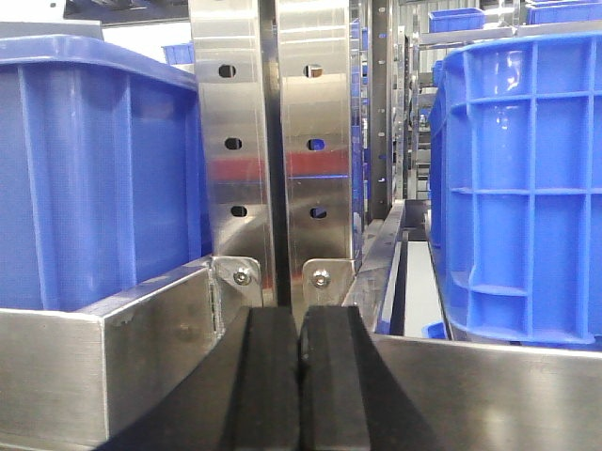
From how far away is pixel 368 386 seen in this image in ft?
0.274

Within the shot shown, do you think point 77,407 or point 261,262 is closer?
point 77,407

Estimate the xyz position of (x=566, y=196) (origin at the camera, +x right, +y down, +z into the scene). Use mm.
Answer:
(149, -2, 256)

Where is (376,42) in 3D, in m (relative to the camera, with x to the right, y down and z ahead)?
(0.168, -0.317, 0.935)

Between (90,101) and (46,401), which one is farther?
(90,101)

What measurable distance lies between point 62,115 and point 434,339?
0.805ft

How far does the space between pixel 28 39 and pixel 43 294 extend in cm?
14.6

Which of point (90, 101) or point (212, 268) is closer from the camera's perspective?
point (90, 101)

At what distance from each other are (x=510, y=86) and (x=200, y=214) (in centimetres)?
26.1

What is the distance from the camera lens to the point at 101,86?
0.284m

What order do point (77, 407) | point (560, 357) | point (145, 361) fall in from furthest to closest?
point (145, 361), point (77, 407), point (560, 357)

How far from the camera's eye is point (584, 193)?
0.821 ft

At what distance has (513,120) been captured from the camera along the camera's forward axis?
260 millimetres

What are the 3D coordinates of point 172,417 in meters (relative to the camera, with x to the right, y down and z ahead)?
(-0.018, 0.033, 0.072)

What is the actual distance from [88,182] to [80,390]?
0.119m

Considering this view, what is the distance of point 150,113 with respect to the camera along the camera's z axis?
0.340 meters

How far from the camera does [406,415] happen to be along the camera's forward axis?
0.248ft

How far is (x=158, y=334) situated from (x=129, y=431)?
0.793 ft

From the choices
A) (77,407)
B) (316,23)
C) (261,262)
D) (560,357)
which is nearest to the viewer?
(560,357)

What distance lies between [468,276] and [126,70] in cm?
24.2

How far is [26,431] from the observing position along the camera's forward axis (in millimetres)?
259

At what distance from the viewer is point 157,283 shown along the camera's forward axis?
0.319 meters

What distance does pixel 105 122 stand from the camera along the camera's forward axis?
29.4 centimetres
